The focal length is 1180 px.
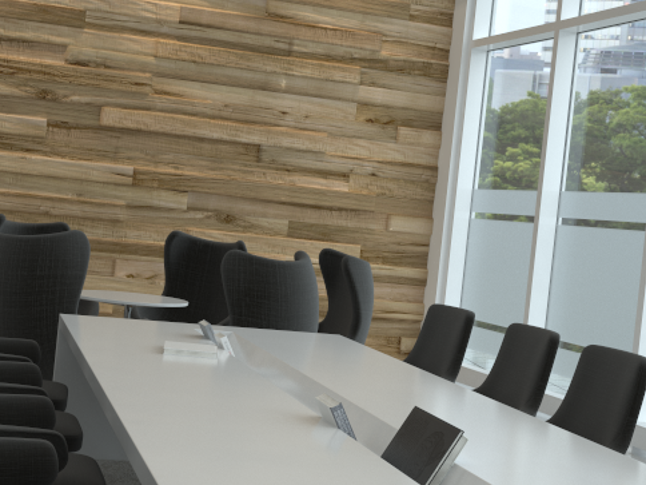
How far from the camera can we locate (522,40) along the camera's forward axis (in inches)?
413

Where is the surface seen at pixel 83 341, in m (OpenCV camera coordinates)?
(-1.01, 0.42, 5.01)

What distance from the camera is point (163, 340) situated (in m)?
5.36

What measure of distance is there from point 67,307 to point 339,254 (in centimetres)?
261

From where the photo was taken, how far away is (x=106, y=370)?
4.22m

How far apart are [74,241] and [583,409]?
3.19 meters

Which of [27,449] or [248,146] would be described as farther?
[248,146]

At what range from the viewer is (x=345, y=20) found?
442 inches

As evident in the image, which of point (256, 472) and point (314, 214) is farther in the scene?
point (314, 214)

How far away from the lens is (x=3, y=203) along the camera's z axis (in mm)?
10527

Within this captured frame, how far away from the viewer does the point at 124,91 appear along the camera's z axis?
10.7m

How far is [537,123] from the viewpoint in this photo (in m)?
10.3

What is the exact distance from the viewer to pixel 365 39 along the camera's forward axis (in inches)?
443

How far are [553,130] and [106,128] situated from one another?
3.99 meters

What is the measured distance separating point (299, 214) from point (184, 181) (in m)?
1.13

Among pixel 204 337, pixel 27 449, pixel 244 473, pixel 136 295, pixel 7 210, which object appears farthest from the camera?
pixel 7 210

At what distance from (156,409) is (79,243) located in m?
3.24

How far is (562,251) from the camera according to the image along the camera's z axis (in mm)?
9715

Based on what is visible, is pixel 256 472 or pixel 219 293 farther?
pixel 219 293

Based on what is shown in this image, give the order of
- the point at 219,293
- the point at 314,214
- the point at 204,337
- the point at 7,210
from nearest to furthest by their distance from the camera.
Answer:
the point at 204,337
the point at 219,293
the point at 7,210
the point at 314,214

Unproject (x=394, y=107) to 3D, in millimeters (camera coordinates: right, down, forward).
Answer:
(688, -1299, 11390)

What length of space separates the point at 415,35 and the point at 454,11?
46 cm

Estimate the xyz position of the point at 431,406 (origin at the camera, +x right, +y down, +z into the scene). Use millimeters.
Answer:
(383, 577, 4154)
